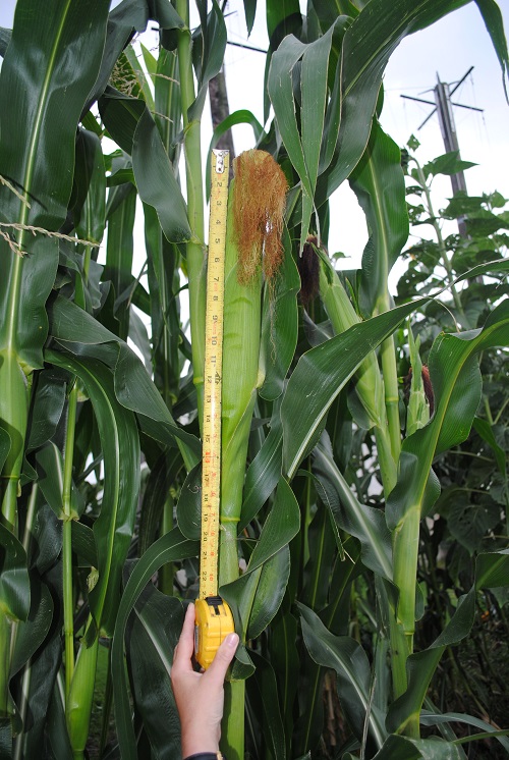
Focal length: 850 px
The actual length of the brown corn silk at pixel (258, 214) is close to 172 millimetres.
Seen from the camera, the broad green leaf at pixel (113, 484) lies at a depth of 1254 millimetres.
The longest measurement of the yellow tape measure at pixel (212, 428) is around 677 millimetres.
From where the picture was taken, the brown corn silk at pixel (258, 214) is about 1130 millimetres away.
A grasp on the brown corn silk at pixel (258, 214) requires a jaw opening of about 67 millimetres.
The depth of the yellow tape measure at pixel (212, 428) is 1123 millimetres.
